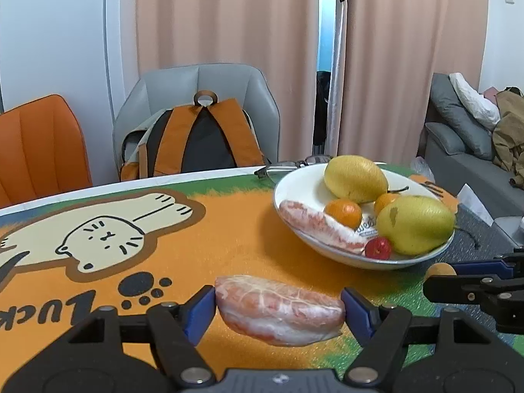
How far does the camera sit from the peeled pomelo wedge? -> 12.8 centimeters
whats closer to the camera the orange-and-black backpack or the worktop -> the worktop
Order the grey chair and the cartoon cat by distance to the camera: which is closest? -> the cartoon cat
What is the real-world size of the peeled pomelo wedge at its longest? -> 6.4 centimeters
